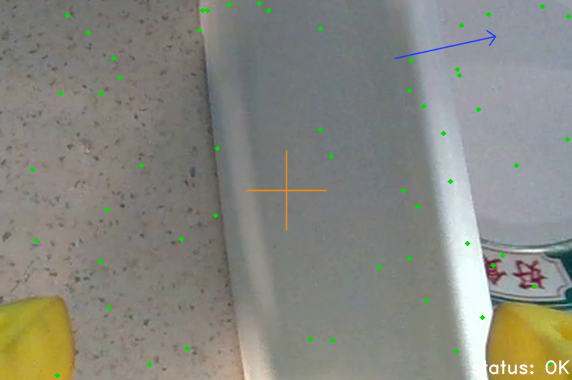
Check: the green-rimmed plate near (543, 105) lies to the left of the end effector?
no
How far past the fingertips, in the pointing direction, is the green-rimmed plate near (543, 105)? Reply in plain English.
Along the gripper's pointing direction, the green-rimmed plate near (543, 105) lies ahead of the fingertips by 0.167 metres.
